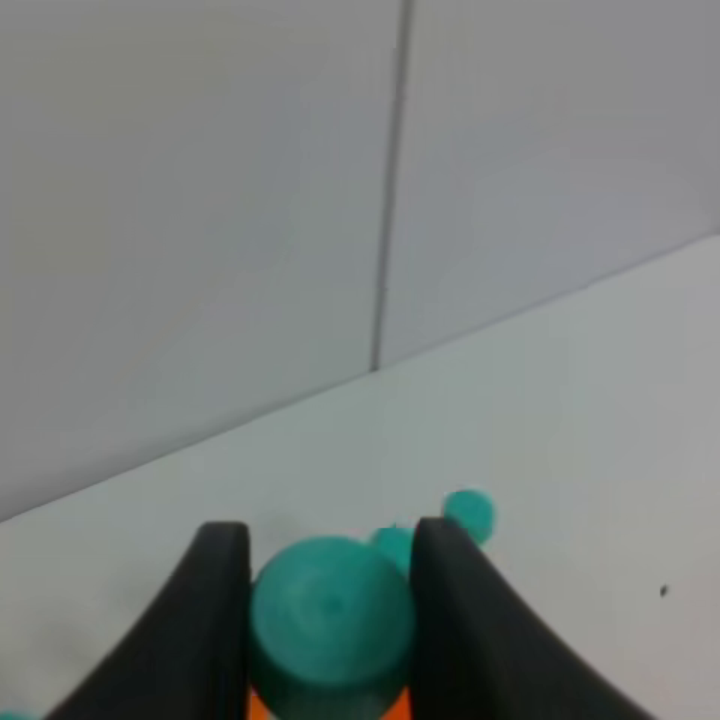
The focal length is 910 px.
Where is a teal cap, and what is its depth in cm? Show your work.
Position in the image: (332, 603)
Endpoints: (251, 628), (413, 628)
Apparent span = 413 - 251 = 162 px
True span: about 1.9 cm
Distance = focal length * true span / apparent span = 910 * 1.9 / 162 = 10.7 cm
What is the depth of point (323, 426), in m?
0.614
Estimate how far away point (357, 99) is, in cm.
49.1
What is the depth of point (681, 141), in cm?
68.4
